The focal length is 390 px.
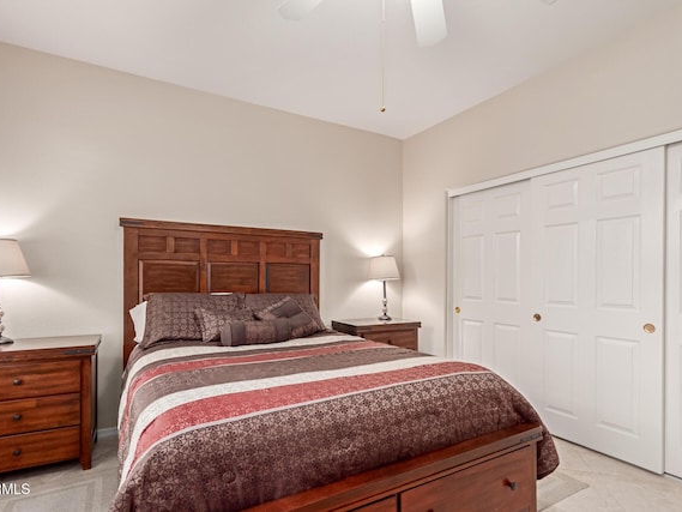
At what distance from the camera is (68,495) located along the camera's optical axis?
6.79 ft

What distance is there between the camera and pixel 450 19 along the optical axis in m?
2.41

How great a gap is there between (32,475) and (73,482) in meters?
0.31

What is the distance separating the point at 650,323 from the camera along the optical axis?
2494mm

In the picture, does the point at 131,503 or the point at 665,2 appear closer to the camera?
the point at 131,503

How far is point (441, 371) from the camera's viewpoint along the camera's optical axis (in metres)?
1.85

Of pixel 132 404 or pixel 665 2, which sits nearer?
pixel 132 404

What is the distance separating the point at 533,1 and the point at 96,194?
3172 millimetres

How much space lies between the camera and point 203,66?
115 inches

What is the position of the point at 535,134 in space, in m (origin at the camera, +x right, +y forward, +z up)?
(1.56, 3.17, 0.97)

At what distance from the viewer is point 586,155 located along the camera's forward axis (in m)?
2.83

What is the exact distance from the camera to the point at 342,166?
13.4ft

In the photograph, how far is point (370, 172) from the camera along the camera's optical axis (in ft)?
14.1

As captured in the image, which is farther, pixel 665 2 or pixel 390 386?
pixel 665 2

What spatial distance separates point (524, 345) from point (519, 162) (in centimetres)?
152

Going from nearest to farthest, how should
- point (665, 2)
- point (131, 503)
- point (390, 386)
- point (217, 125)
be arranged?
point (131, 503) < point (390, 386) < point (665, 2) < point (217, 125)

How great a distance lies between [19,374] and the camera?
2214 mm

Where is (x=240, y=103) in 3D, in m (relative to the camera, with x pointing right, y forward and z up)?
(-0.91, 3.48, 1.38)

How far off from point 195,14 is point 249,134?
1.25 meters

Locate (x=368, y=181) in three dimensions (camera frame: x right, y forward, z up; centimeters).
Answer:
(30, 427, 82)

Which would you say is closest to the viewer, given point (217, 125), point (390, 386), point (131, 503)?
point (131, 503)

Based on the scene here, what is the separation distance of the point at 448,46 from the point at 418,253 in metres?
2.13

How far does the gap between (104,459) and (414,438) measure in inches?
85.2
